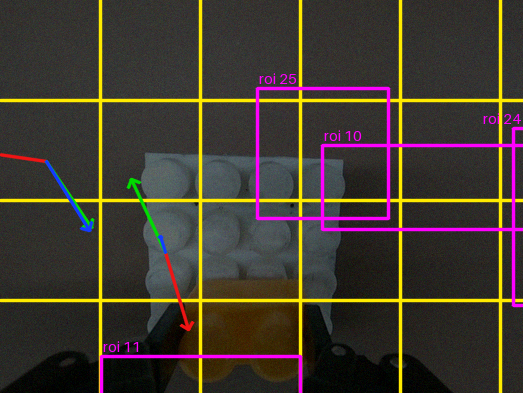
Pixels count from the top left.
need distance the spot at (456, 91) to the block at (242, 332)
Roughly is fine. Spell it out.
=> Two hundred millimetres.
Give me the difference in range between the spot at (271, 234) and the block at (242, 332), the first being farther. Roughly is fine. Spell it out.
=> Fifty-two millimetres.
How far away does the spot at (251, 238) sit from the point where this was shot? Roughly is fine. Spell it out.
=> One hundred ninety-nine millimetres.
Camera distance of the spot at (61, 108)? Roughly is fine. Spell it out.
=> One hundred ninety-seven millimetres.
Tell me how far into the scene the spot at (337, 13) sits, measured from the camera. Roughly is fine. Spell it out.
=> One hundred ninety-four millimetres.
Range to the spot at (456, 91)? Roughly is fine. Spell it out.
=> Two hundred seven millimetres.
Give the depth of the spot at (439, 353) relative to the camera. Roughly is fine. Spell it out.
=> Two hundred forty-six millimetres.
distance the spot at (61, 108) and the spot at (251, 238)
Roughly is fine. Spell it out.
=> One hundred forty-four millimetres.
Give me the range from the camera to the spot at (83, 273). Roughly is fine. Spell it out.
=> Two hundred nineteen millimetres.
